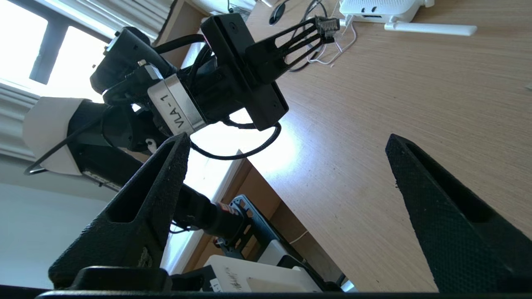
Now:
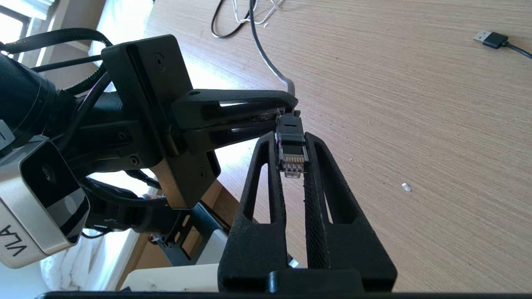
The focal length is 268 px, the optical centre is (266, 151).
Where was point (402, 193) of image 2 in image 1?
hidden
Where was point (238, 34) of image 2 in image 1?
[307, 71]
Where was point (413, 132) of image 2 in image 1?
[463, 167]
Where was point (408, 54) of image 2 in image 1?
[461, 97]
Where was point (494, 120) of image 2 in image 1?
out of view
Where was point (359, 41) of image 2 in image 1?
[416, 83]
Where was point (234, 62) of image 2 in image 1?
[301, 95]
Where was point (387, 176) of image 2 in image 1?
hidden
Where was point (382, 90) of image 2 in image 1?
[435, 127]
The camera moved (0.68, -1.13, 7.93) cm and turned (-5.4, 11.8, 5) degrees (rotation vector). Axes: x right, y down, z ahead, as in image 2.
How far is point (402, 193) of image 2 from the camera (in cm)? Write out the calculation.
Match in image 1: hidden, so can't triangulate
Depth: about 32.0 cm
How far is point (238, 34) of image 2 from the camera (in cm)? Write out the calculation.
Match in image 1: (307, 71)
Lens distortion: small
With the camera's turn undone = (307, 71) rotated by (5.4, -11.8, -5) degrees = (244, 42)
Shift in y = 42 - 34 = 8 px, too small to triangulate
Depth: about 61.1 cm
